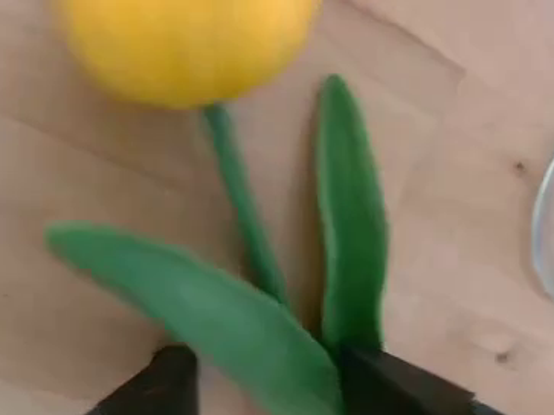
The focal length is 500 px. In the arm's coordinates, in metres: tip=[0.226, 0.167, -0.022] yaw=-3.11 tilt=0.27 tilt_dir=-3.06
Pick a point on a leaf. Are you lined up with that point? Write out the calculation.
Leaf: pixel (232, 322)
Where the gripper would land: (263, 365)
Gap right in the image ~ -0.012 m
Gap up in the image ~ 0.018 m
Image right, in the arm's axes = (cos(yaw), sin(yaw)) = (cos(-3.11), sin(-3.11)) = (-1.000, -0.032)
Image up, in the arm's axes = (-sin(yaw), cos(yaw)) = (0.032, -1.000)
Move = gap right * image right + gap up * image up = -0.012 * (-1.000, -0.032) + 0.018 * (0.032, -1.000) = (0.013, -0.018) m
Goal = tip + move = (0.226, 0.167) + (0.013, -0.018) = (0.239, 0.149) m
Distance to move = sqrt(0.013**2 + (-0.018)**2) = 0.022 m
Lined up (within 0.02 m)? 0.022 >= 0.02, so no
